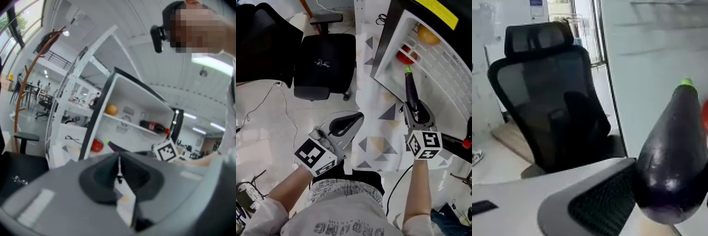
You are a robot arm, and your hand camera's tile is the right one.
Tell me if the surface at <625, 201> is beyond 2 inches from the camera. Reply YES or NO. YES.
Tell me if the surface at <619, 15> is beyond 15 inches from the camera. Reply YES or NO. NO.
Tell me if the surface at <572, 36> is beyond 20 inches from the camera. Reply YES or NO. YES.
Tell me if the surface at <602, 118> is beyond 100 inches from the camera. Reply YES or NO. NO.
Tell me if the surface at <648, 45> is beyond 11 inches from the camera. Reply YES or NO. NO.
Tell me if the surface at <536, 173> is beyond 10 inches from the camera. Reply YES or NO. YES.
Using depth, how far is the surface at <572, 36> from the surface at <625, 201> (inches)? Around 37.0 inches.
